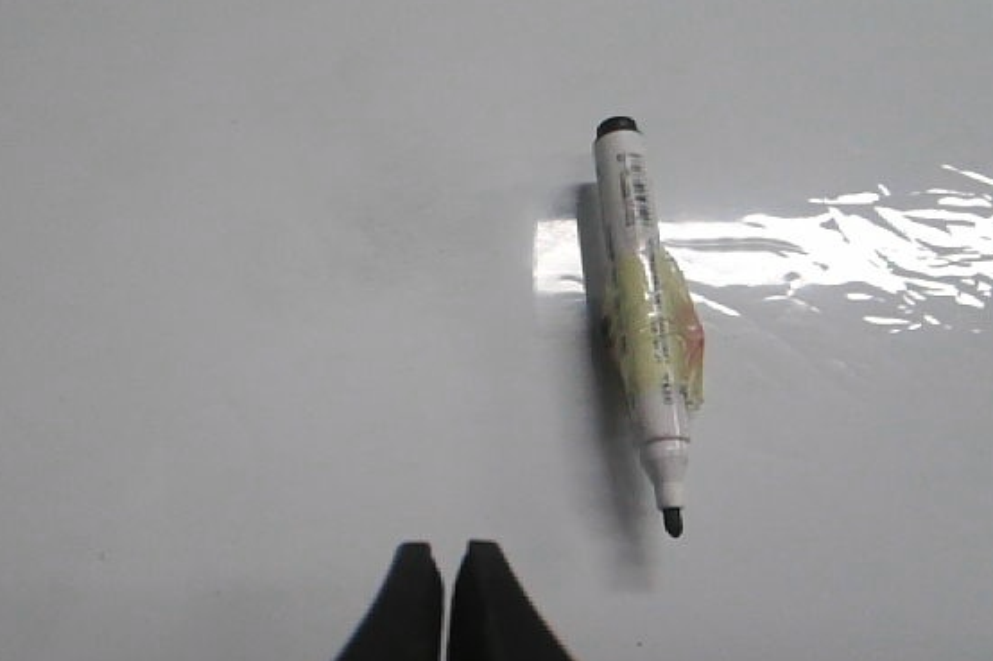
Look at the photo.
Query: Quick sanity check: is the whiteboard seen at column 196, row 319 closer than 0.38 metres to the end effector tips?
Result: Yes.
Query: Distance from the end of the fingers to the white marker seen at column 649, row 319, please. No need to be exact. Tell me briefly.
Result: roughly 0.15 metres
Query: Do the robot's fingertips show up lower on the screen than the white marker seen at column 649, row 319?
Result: Yes.
